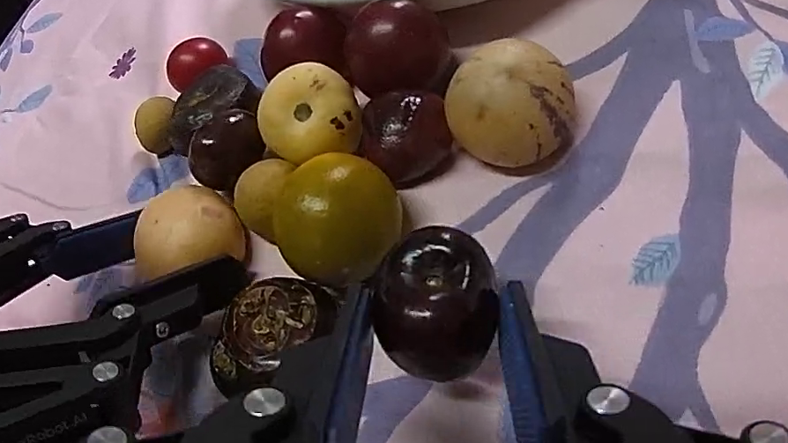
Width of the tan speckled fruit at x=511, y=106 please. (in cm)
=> I'd say 4.0 cm.
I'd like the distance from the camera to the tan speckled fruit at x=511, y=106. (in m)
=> It's roughly 0.158 m from the lens.
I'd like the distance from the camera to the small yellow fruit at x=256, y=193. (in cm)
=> Estimated at 17.6 cm.
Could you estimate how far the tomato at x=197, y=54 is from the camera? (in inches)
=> About 9.6 in.
